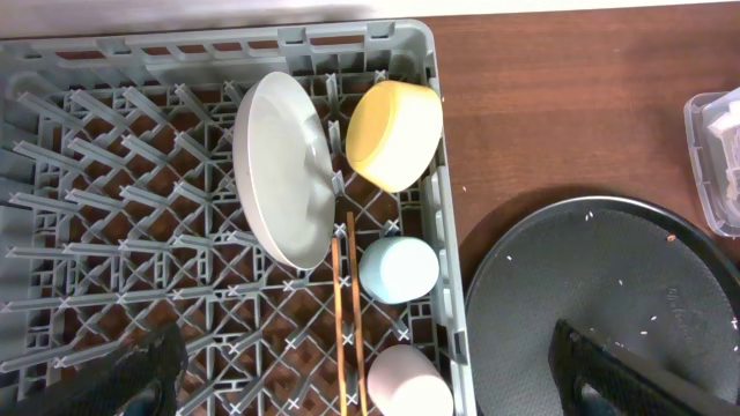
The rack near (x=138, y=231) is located forty-four centimetres from the end effector's fingertips.
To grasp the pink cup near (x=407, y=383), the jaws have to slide right.
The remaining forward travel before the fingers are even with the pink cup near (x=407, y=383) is sixteen centimetres.
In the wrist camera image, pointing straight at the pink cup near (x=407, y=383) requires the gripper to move down.
